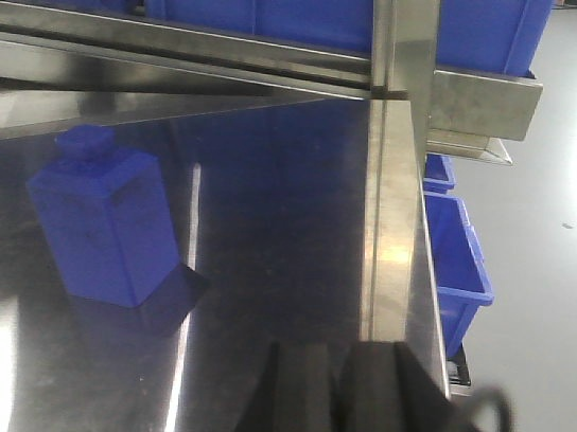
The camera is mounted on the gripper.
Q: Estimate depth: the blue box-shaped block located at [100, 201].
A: 24.4 cm
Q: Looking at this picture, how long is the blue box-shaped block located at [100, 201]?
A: 9.4 cm
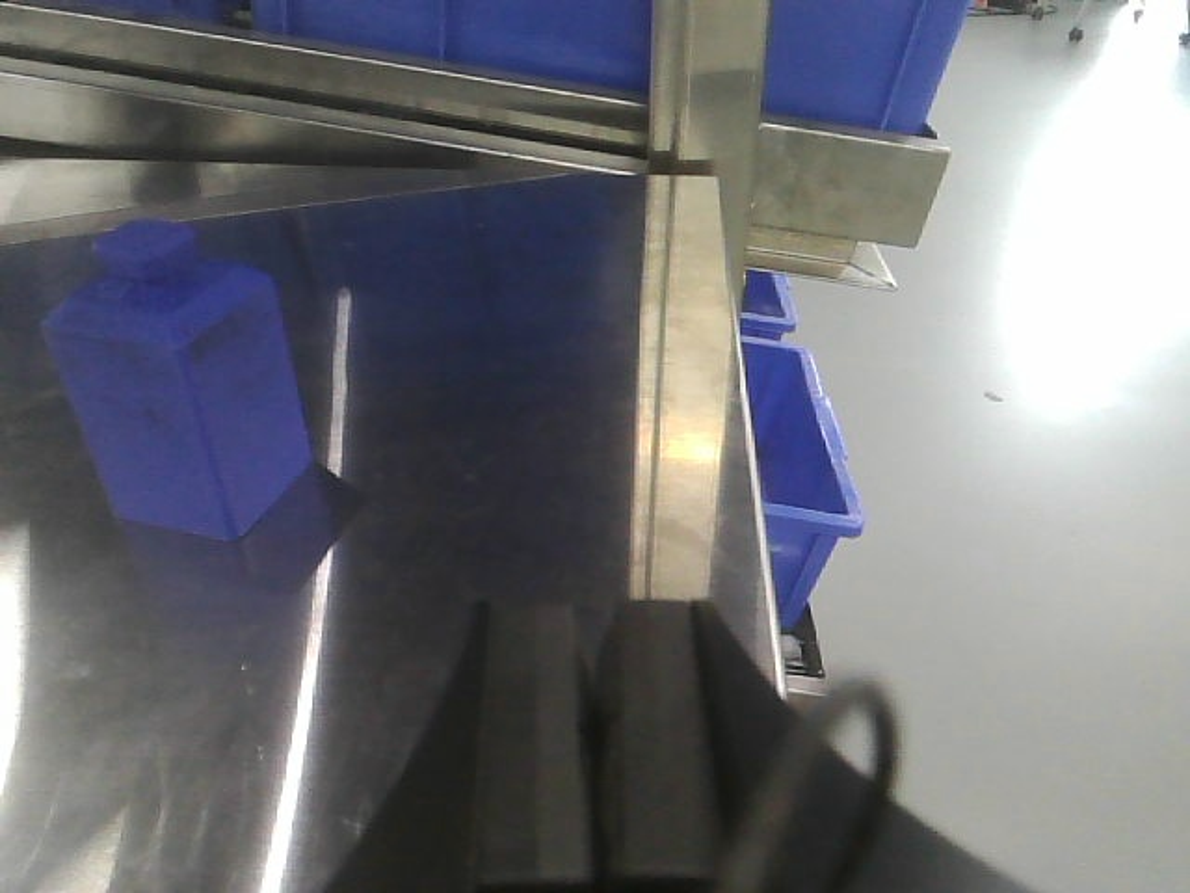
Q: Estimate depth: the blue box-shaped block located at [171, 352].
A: 24.3 cm
